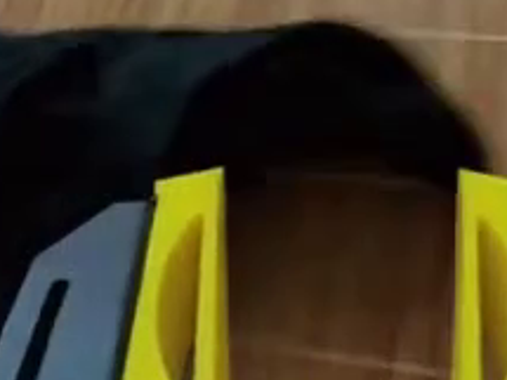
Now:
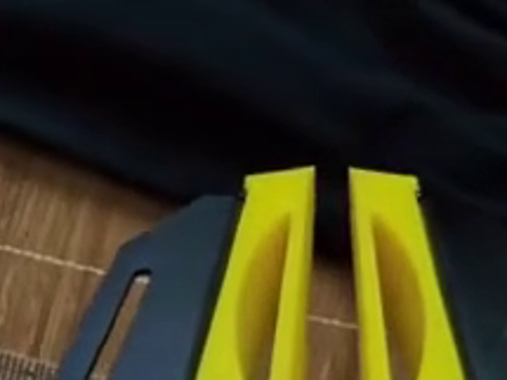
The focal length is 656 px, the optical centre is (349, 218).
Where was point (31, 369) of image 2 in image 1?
out of view
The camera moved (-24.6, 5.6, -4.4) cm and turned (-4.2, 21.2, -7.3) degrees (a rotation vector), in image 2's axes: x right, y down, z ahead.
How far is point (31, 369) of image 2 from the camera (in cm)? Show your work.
Match in image 1: out of view, so can't triangulate
Depth ≈ 27.7 cm
